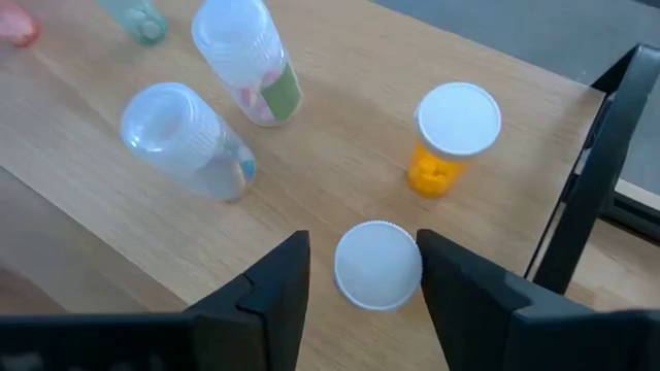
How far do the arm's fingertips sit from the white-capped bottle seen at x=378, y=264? About 1.5 cm straight-line.
